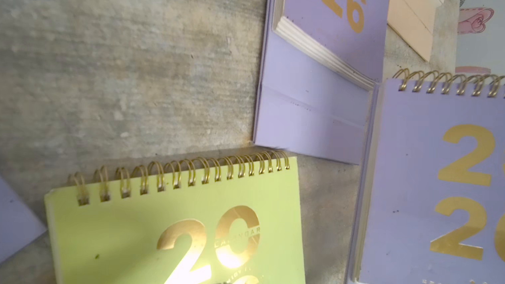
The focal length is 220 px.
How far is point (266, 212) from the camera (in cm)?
15.2
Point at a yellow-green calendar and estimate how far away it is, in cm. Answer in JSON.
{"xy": [149, 253], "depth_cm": 11.1}
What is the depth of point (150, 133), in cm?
12.2
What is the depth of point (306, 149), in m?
0.190
